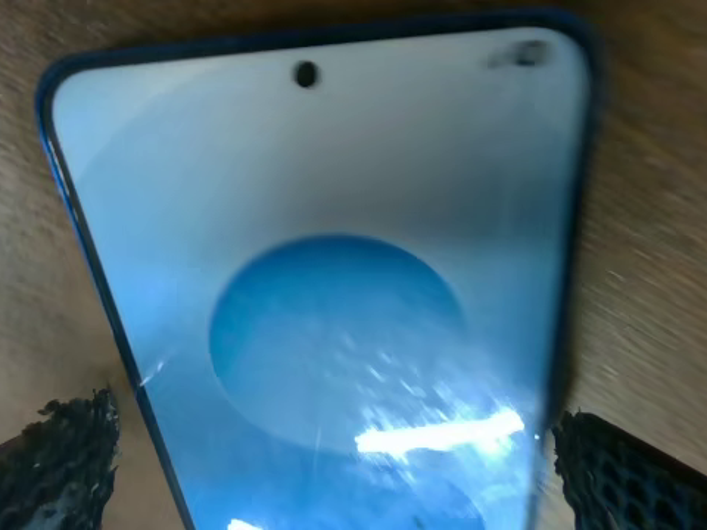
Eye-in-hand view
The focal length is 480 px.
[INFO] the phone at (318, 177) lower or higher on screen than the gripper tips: higher
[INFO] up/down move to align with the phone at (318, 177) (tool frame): 4.9 cm up
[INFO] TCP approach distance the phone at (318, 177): 1.3 cm
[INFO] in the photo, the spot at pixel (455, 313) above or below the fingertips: above
